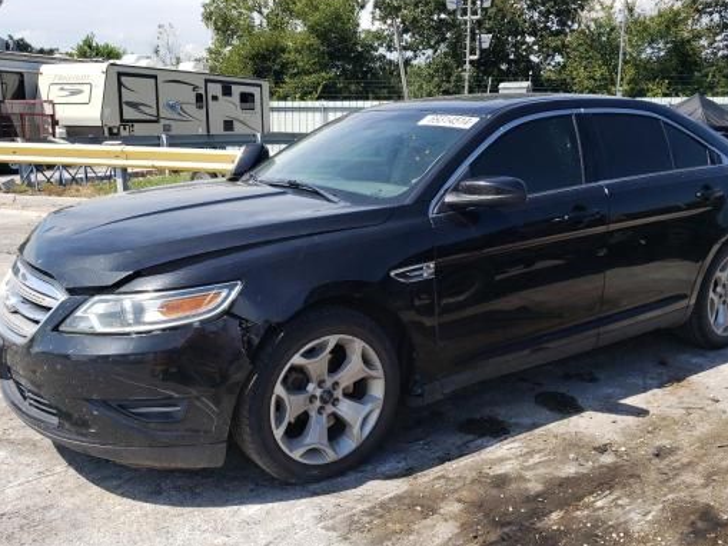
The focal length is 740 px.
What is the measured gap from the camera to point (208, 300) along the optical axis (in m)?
2.82

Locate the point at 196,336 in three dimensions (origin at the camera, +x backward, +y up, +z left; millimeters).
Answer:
(-2776, -237, 622)

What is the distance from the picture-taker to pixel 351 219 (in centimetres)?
320

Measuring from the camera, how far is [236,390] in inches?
112

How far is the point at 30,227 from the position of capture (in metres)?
9.81

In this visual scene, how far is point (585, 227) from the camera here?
3852 mm

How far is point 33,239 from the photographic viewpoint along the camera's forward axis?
3409mm

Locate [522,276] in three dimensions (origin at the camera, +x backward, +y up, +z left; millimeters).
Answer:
(-3607, -17, -777)

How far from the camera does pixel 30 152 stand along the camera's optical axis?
12345mm

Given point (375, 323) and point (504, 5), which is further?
point (504, 5)

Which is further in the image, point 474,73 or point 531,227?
point 474,73

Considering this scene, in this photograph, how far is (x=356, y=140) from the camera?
161 inches

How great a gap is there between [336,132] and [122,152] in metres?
7.89

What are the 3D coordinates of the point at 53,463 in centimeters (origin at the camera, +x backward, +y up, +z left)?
(-337, -86, 139)

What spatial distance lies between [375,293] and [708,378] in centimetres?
241

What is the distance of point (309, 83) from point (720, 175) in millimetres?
43808

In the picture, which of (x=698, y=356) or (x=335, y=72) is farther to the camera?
(x=335, y=72)

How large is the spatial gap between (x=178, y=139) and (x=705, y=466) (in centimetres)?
1691

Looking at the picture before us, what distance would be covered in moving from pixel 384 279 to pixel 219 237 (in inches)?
27.8

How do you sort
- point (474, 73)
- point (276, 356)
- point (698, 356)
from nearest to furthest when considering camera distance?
point (276, 356)
point (698, 356)
point (474, 73)

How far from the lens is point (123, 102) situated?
21.1 meters

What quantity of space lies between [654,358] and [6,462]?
12.2ft

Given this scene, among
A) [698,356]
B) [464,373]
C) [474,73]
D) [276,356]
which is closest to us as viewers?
[276,356]
